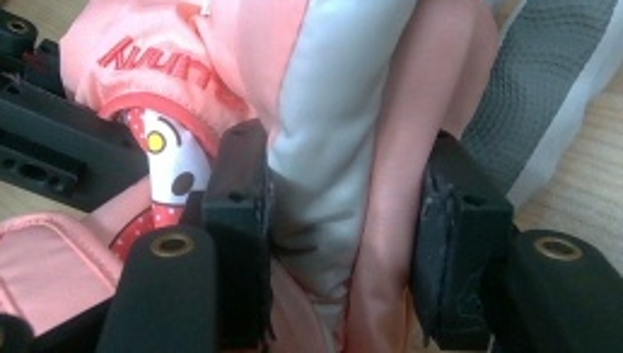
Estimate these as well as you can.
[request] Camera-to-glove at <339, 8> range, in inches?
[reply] 3 inches.
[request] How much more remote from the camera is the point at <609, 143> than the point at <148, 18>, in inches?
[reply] 2 inches.
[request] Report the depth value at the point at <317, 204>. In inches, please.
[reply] 3 inches.
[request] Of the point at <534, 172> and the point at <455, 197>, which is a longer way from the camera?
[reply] The point at <534, 172>.
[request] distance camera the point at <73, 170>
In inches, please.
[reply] 4 inches.
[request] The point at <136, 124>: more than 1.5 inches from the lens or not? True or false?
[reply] True.
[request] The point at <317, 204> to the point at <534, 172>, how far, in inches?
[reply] 2 inches.
